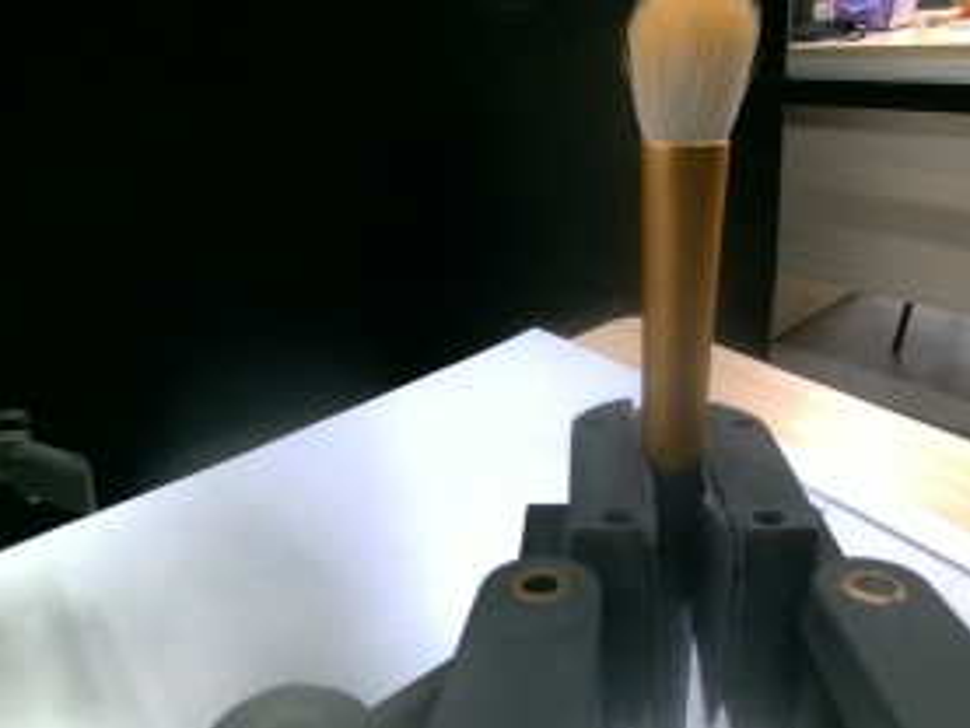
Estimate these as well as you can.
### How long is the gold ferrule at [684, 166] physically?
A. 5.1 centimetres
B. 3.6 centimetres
B

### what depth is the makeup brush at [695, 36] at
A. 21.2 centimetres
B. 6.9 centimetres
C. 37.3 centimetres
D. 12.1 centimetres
B

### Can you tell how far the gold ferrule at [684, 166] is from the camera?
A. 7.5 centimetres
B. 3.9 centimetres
A

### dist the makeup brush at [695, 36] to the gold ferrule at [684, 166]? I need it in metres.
0.012 metres

